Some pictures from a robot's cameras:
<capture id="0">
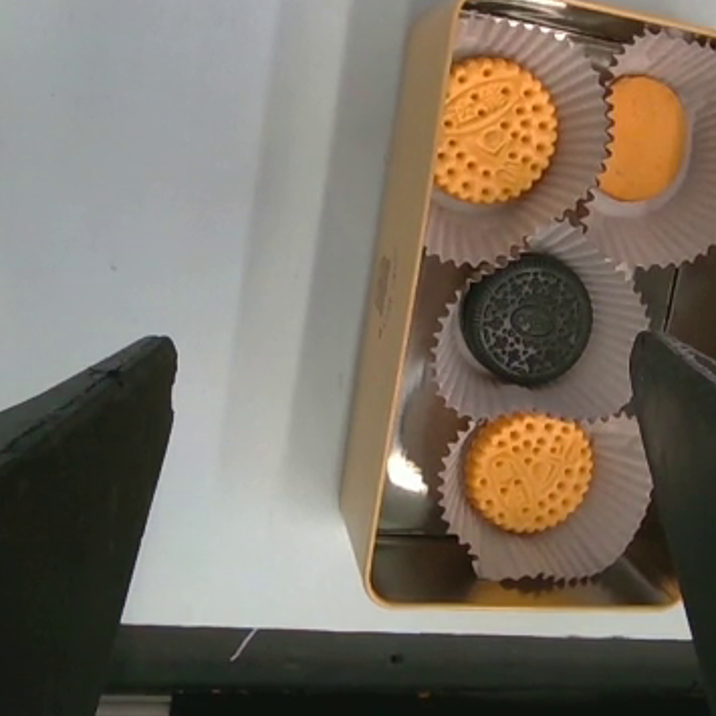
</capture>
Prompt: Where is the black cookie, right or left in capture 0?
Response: right

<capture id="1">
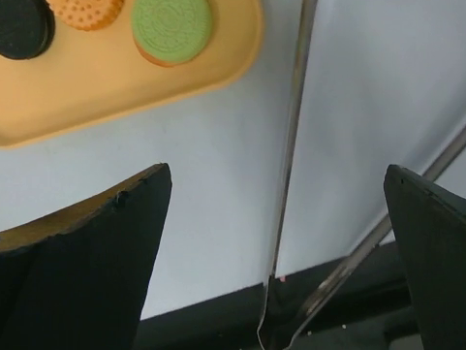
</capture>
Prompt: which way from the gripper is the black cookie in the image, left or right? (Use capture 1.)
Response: left

